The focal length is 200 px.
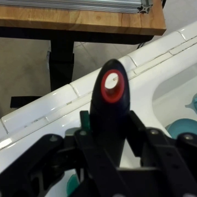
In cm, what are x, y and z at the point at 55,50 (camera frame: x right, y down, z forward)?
(-15.7, -17.6, 71.6)

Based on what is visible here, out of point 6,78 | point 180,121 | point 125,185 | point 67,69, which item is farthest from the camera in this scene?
point 6,78

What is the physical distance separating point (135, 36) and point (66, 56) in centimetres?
26.1

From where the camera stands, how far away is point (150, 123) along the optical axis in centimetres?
44.9

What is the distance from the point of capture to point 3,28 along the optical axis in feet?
1.85

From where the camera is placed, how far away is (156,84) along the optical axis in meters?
0.47

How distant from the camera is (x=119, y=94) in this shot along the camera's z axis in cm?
14.7

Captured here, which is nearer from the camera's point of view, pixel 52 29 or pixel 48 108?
pixel 48 108

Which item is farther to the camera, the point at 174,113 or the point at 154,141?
the point at 174,113

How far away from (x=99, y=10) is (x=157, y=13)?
180 millimetres

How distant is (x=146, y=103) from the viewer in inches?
18.06

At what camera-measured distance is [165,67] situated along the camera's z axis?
0.49m

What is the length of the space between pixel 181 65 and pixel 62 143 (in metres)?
0.45

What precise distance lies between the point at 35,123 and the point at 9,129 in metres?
0.05

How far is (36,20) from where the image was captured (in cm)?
54.9

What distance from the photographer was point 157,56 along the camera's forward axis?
0.50 meters

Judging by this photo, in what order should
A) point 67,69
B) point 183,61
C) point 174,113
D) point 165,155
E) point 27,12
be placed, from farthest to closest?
1. point 67,69
2. point 174,113
3. point 27,12
4. point 183,61
5. point 165,155

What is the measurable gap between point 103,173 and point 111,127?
0.07 metres

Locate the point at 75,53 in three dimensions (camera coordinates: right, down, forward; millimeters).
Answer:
(-179, -352, 1547)

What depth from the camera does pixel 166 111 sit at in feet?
2.18

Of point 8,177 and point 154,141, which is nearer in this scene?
point 8,177

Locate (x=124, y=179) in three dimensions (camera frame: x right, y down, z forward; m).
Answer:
(0.011, 0.036, 0.091)

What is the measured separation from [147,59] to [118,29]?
0.17m
